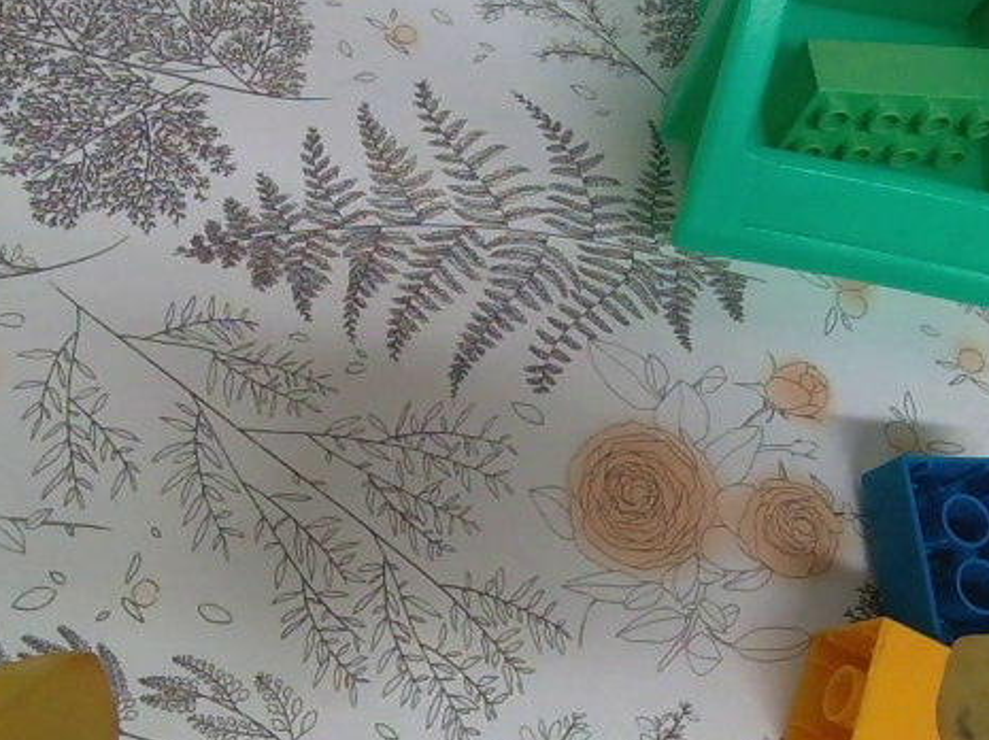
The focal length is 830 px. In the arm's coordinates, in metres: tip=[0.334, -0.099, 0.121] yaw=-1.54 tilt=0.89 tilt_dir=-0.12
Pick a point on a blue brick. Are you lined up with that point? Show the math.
Blue brick: pixel (960, 553)
Spot straight below the gripper: (442, 721)
Error right in the image ≈ 0.123 m
Error up in the image ≈ 0.035 m
Image right, in the arm's axes = (cos(yaw), sin(yaw)) = (cos(-1.54), sin(-1.54)) = (0.031, -1.000)
Image up, in the arm's axes = (-sin(yaw), cos(yaw)) = (1.000, 0.031)
Move = error right * image right + error up * image up = 0.123 * (0.031, -1.000) + 0.035 * (1.000, 0.031) = (0.039, -0.122) m
New position = tip + move = (0.334, -0.099) + (0.039, -0.122) = (0.373, -0.221) m
Distance to move = sqrt(0.039^2 + (-0.122)^2) = 0.128 m
Lined up (within 0.02 m)? 0.128 >= 0.02, so no
